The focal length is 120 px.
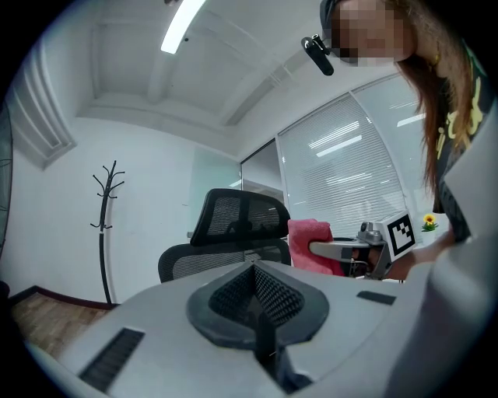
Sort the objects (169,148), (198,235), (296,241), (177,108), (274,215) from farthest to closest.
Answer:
(177,108) → (169,148) → (274,215) → (198,235) → (296,241)

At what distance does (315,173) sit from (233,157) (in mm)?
1604

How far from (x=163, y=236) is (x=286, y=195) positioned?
162.1 centimetres

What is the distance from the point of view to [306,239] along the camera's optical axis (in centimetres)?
19.7

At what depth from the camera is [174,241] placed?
1322mm

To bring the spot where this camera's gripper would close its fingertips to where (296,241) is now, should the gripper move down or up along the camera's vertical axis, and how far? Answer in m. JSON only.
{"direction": "down", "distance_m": 0.027}

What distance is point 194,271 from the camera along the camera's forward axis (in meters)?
0.268

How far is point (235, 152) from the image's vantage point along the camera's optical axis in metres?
2.368

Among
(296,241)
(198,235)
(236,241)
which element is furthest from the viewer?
(236,241)

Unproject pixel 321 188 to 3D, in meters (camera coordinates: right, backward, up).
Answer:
(0.730, -1.087, 0.126)

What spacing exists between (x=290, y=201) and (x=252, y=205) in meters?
1.045

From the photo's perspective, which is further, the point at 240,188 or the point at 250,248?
the point at 240,188

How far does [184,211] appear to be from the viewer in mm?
1481

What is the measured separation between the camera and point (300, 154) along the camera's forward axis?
129.6 centimetres

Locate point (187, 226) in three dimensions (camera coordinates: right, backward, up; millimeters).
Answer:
(-854, -1477, -365)

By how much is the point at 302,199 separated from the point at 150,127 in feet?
8.007

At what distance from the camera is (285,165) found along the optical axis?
145.3 centimetres

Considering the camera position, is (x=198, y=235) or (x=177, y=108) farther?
(x=177, y=108)

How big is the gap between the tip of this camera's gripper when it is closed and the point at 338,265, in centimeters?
16.9

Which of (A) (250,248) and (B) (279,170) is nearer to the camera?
(A) (250,248)

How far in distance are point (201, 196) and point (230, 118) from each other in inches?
74.75

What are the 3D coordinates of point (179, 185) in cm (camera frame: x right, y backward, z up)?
(-99.8, -149.9, 20.7)

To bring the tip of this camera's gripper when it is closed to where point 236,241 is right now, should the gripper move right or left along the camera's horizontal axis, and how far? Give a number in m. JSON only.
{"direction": "left", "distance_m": 0.051}

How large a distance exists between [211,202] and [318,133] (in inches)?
57.02

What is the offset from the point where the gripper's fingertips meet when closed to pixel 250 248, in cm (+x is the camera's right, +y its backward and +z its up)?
(-0.8, -28.5, -12.0)

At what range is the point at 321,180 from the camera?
1.097 m

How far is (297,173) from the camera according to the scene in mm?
1310
